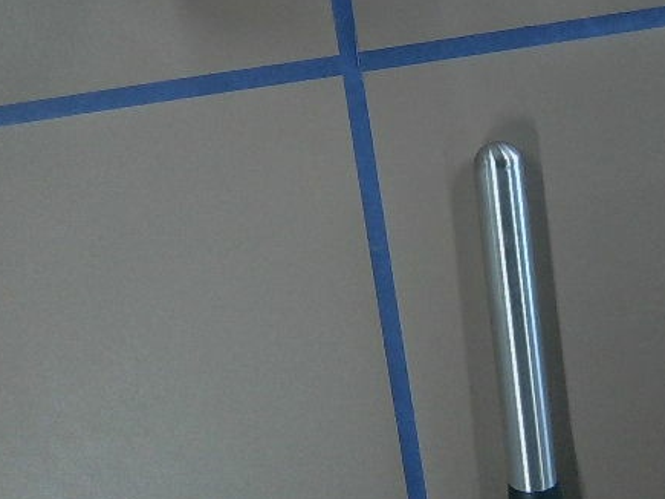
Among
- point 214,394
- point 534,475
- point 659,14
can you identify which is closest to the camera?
point 659,14

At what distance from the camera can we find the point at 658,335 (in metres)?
0.357

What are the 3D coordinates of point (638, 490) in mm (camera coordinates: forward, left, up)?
(373, -162, -128)

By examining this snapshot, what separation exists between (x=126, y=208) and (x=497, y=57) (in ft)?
0.652

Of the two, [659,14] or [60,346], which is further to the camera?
[60,346]

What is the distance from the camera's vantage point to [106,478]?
1.285 ft

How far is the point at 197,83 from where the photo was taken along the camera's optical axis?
0.350 meters

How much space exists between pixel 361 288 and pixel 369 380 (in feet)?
0.160

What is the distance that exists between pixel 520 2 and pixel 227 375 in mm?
238

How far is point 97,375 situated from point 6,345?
4.8cm

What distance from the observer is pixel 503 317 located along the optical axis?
0.349 metres

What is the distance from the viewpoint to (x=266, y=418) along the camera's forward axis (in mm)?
380

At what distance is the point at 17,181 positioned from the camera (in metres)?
0.366

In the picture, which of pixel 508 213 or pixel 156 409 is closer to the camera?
pixel 508 213

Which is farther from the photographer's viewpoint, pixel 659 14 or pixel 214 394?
pixel 214 394

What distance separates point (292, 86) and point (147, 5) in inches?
3.11

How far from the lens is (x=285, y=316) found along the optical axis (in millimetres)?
369

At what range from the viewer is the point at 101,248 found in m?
0.369

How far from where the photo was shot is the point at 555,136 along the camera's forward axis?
13.49 inches

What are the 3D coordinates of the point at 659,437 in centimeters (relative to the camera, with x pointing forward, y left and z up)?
(36.7, -17.2, -9.9)

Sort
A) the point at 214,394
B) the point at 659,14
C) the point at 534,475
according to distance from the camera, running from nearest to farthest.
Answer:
the point at 659,14 < the point at 534,475 < the point at 214,394

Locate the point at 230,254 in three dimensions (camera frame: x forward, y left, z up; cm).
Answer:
(36.5, 5.1, -0.2)

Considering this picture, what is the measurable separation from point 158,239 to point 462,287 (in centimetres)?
15.5
